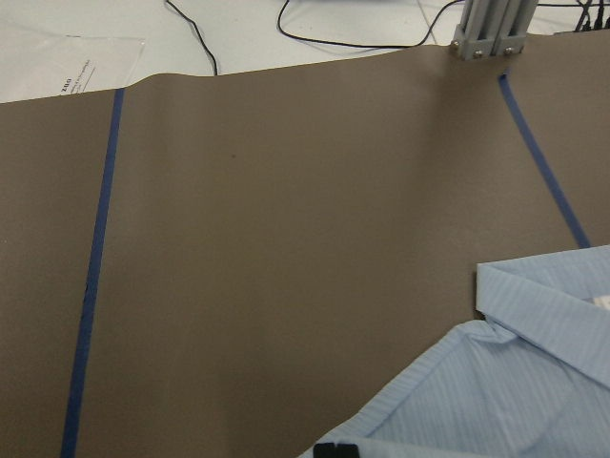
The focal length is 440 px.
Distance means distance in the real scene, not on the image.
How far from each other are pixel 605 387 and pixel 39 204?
47.6 cm

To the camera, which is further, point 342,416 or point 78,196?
point 78,196

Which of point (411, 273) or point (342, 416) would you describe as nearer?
point (342, 416)

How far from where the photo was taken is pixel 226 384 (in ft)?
1.032

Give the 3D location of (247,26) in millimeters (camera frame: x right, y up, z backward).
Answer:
(-91, 321, -692)

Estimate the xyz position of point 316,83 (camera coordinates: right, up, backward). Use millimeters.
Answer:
(12, 156, -467)

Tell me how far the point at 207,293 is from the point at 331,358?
11.0 cm

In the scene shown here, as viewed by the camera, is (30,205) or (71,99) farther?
(71,99)

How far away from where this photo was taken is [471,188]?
38.8 centimetres

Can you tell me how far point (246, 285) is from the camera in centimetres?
35.3

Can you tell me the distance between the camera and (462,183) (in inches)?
15.39

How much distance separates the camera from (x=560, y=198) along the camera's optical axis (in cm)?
37.8

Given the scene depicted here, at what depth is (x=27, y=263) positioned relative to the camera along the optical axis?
375 millimetres

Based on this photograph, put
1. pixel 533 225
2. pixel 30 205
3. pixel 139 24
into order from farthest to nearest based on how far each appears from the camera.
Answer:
1. pixel 139 24
2. pixel 30 205
3. pixel 533 225

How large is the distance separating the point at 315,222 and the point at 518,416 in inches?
8.04

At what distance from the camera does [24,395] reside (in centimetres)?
31.8

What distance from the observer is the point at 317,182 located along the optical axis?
1.316ft

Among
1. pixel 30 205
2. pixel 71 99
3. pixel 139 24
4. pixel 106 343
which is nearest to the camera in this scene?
pixel 106 343

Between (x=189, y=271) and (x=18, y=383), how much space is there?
0.145 meters

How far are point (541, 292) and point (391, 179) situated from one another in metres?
0.151

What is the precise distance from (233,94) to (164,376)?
11.35 inches

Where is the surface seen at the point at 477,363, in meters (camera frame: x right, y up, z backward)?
(0.120, -0.092, -0.311)

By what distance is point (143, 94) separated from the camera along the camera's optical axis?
1.540ft
